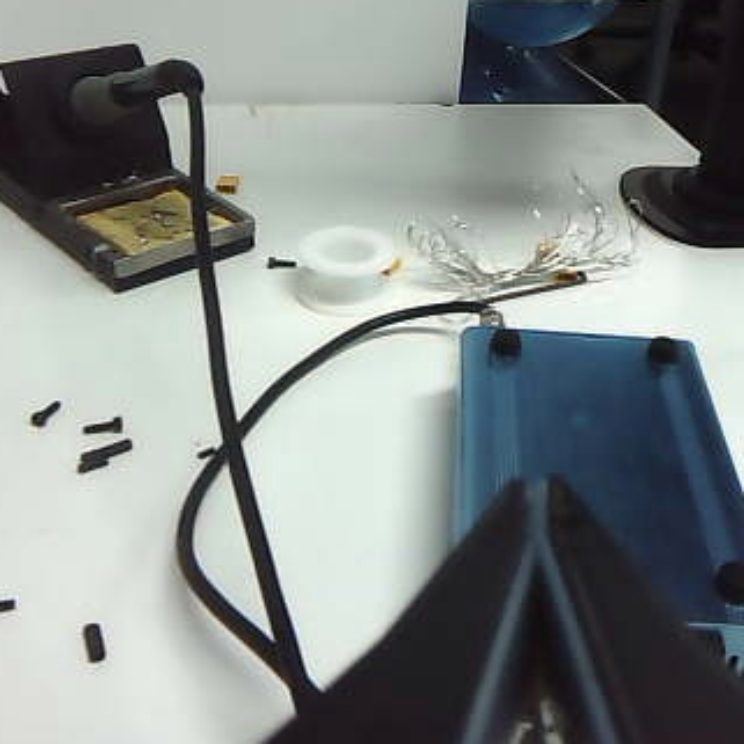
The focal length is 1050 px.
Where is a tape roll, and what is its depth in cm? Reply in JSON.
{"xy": [346, 260], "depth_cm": 49.0}
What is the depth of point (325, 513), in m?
0.349
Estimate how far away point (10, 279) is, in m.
0.454
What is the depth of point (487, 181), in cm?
61.4
